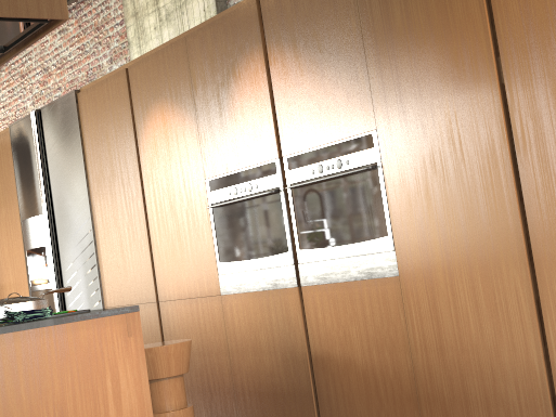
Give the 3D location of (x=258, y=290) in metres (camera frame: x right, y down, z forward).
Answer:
(-0.12, 0.53, 6.17)

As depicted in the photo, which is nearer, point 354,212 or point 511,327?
point 511,327

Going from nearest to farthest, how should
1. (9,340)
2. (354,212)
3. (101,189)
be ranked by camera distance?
(9,340), (354,212), (101,189)

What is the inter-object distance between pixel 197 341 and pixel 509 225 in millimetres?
2985

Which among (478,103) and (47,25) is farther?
(478,103)

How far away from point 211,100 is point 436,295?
2.29 metres

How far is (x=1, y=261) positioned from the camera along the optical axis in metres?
9.74

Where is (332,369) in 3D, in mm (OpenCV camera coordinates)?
(317, 944, 5640)

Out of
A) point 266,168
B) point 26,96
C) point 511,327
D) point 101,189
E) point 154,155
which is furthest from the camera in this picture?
point 26,96

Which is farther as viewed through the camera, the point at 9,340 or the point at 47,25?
the point at 47,25

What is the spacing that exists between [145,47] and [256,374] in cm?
366

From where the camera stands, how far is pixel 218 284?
6.55m

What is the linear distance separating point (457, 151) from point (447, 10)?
2.28 feet

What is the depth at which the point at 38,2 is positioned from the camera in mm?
4029

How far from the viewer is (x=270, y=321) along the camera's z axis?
6.10 metres

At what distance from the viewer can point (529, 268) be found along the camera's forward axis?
4.44m

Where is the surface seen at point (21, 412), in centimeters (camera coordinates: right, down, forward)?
(-98, 78, 370)

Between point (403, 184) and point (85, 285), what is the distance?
13.1 feet

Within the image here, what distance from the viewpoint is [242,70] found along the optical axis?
612cm

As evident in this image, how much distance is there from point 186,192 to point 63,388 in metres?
3.08

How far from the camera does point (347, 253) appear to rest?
214 inches

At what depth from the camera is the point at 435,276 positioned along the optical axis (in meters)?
4.91

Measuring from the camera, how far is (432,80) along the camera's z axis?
15.8 ft
